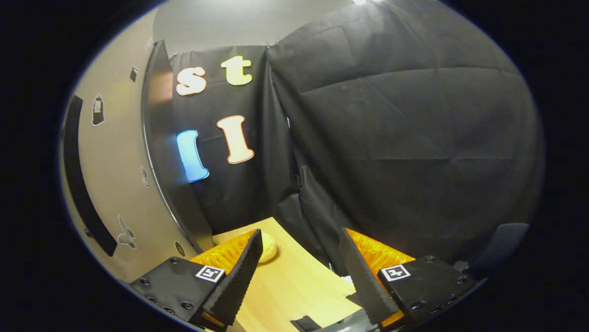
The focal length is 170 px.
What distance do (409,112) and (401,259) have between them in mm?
516

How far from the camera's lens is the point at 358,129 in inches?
22.06

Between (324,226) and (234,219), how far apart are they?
507 mm

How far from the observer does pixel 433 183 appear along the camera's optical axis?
0.388 metres

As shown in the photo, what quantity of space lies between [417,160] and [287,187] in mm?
678

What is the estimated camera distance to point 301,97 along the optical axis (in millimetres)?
719

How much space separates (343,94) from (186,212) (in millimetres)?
703

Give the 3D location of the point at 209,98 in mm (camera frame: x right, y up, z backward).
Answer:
(-469, 414, -744)

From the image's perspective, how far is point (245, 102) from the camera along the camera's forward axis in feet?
2.773

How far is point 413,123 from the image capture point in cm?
40.3

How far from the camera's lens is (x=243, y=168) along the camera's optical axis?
2.857ft

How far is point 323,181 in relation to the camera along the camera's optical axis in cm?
80.0

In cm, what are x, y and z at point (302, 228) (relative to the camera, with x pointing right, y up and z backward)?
(4.4, -43.5, -93.7)

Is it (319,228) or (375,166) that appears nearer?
(375,166)

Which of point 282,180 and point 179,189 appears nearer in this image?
point 179,189

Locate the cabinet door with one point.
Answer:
(112, 180)

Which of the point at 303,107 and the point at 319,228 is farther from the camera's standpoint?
the point at 319,228

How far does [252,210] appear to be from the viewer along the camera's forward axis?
2.997ft
